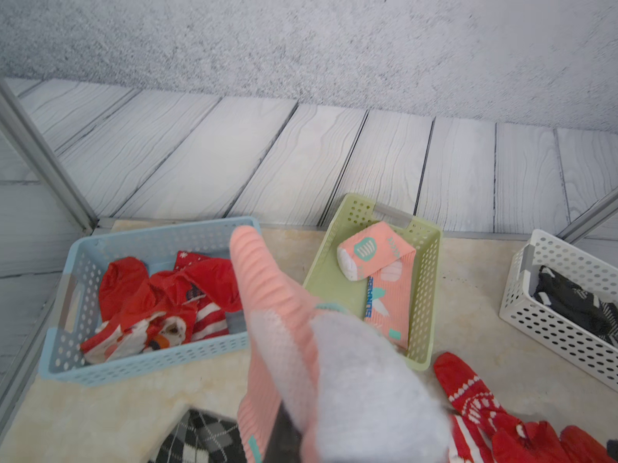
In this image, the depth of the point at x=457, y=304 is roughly 53.0 cm.
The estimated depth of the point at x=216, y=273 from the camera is 38.8 cm.
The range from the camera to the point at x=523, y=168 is 58.1 cm.
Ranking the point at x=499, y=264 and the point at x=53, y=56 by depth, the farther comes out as the point at x=499, y=264.
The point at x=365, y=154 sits 52.1 cm from the camera.
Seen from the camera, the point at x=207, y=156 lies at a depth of 48.4 cm.
